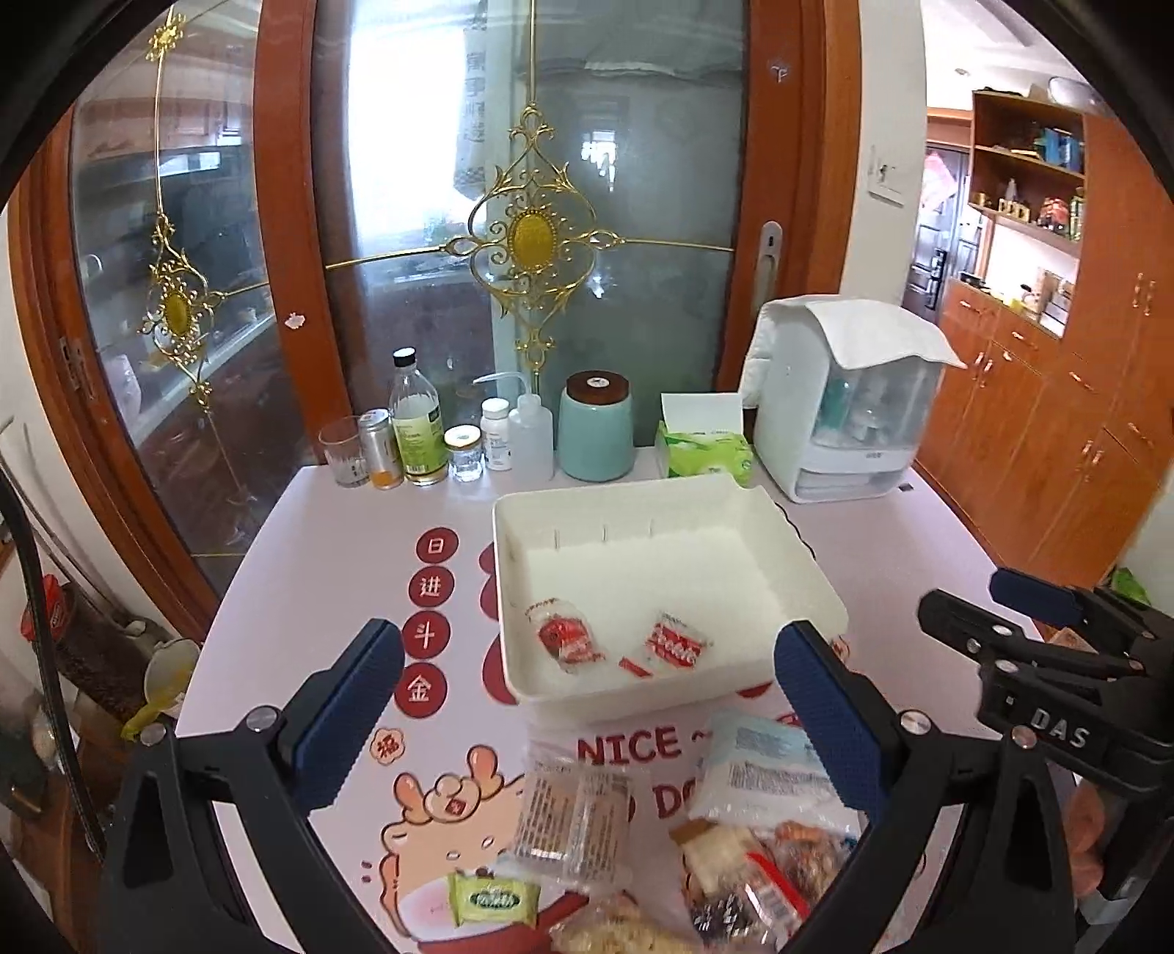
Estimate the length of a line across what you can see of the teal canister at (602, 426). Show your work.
Actual span ~ 10.3 cm
Edges: (558, 426), (633, 426)
Apparent span = 633 - 558 = 75 px
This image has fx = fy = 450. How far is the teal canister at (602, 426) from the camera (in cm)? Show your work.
Depth = focal length * actual span / apparent span = 450 * 10.3 / 75 = 61.8 cm
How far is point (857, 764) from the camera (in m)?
0.06
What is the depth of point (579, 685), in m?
0.40
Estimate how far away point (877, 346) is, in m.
0.45
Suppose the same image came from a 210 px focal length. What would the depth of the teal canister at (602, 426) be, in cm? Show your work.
Depth = focal length * actual span / apparent span = 210 * 10.3 / 75 = 28.8 cm
